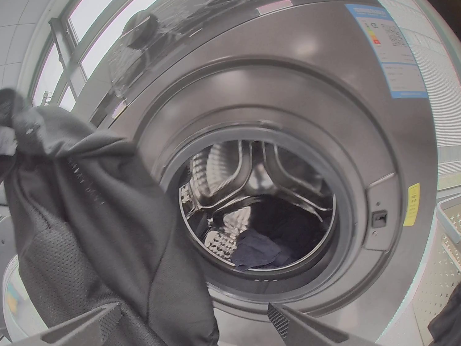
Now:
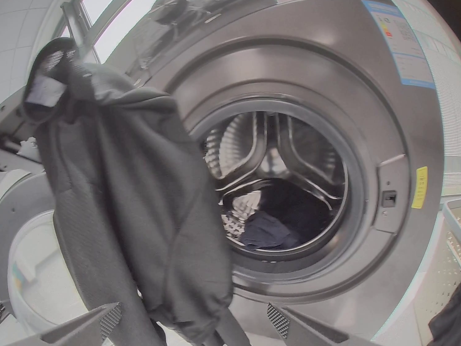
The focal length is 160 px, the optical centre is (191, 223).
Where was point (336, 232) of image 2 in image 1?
[327, 251]
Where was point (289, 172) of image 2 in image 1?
[276, 187]
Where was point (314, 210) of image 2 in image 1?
[305, 223]
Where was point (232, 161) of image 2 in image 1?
[220, 178]
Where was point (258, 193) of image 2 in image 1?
[247, 208]
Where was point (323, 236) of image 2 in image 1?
[314, 253]
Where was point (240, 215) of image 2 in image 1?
[231, 231]
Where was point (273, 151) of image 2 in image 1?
[260, 166]
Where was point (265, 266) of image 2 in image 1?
[257, 286]
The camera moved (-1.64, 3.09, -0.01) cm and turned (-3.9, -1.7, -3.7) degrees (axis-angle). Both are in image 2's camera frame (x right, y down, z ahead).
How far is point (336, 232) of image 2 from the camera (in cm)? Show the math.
In image 1: (327, 251)
Lens distortion: too large to triangulate
Depth ~ 21.0 cm
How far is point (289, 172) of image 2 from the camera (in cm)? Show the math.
In image 1: (276, 187)
Lens distortion: too large to triangulate
Depth ~ 41.1 cm
